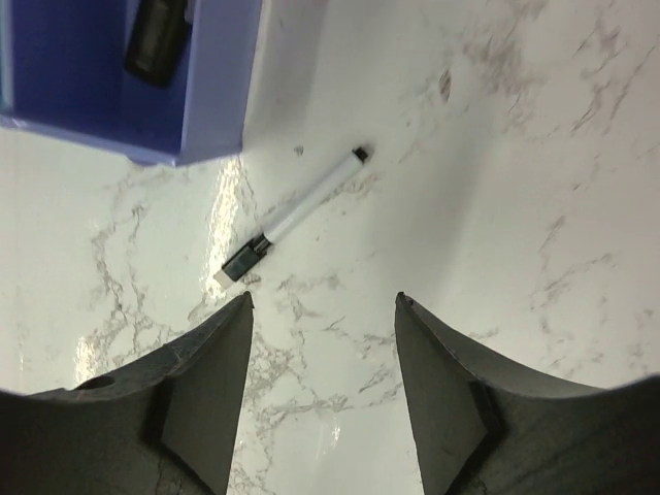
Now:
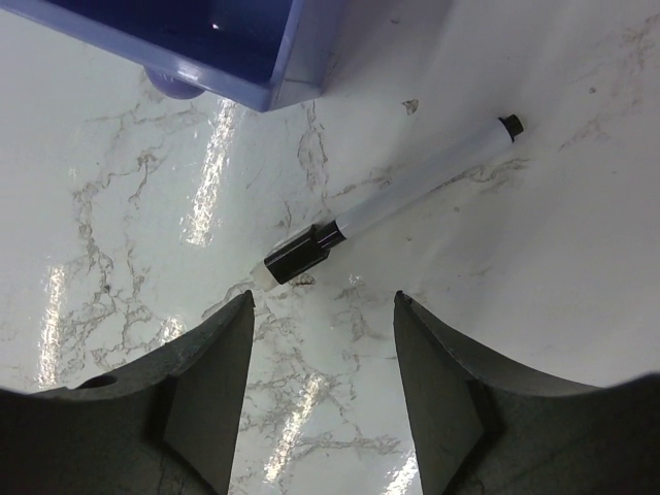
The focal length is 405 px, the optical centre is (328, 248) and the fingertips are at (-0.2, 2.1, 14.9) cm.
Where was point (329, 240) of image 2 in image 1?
[261, 246]
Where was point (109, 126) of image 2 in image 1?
[111, 191]
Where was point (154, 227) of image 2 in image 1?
[147, 256]
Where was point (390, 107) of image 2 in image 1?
[287, 154]
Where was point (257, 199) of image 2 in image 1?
[213, 226]
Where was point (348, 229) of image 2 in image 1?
[271, 236]
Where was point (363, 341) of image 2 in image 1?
[303, 320]
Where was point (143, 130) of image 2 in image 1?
[134, 191]
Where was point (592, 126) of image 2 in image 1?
[414, 146]
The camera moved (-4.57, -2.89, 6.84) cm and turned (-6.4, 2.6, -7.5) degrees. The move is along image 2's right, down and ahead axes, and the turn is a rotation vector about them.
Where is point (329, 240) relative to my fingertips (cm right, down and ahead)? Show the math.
In image 1: (261, 246)
Lens distortion: small
With the camera's turn undone = (261, 246) rotated by (6.4, -2.6, 7.5) degrees = (245, 190)
Disparity in x = 245 − 329 = -84 px
Pixels from centre = 245 − 328 = -83 px
Depth = (focal length × move right − pixels from centre × move ahead) / disparity = (405 × (-4.57) − (-83) × 6.84) / (-84) = (-1850.85 − (-567.72)) / (-84) = -1283.13 / (-84) = 15.3 cm
Right of the camera = (x − centre x) × depth / focal length = (329 − 328) × 15.3 / 405 = 0.0 cm
Down from the camera = (y − centre y) × depth / focal length = (240 − 248) × 15.3 / 405 = -0.3 cm
Offset = (right, down, depth) − fingertips = (0.0, -0.3, 15.3) − (-0.2, 2.1, 14.9) = (0.2, -2.4, 0.4) cm
Between the fingers? no
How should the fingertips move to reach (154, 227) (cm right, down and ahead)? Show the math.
In image 1: (147, 256)
Lens distortion: small
With the camera's turn undone = (147, 256) rotated by (6.4, -2.6, 7.5) degrees = (127, 185)
Disparity in y = 185 − 227 = -42 px
Pixels from centre = 185 − 248 = -63 px
Depth = (focal length × move down − pixels from centre × move ahead) / disparity = (405 × (-2.89) − (-63) × 6.84) / (-42) = (-1170.45 − (-430.92)) / (-42) = -739.53 / (-42) = 17.6 cm
Right of the camera = (x − centre x) × depth / focal length = (154 − 328) × 17.6 / 405 = -7.6 cm
Down from the camera = (y − centre y) × depth / focal length = (227 − 248) × 17.6 / 405 = -0.9 cm
Offset = (right, down, depth) − fingertips = (-7.6, -0.9, 17.6) − (-0.2, 2.1, 14.9) = (-7.4, -3.0, 2.7) cm
Between the fingers? no
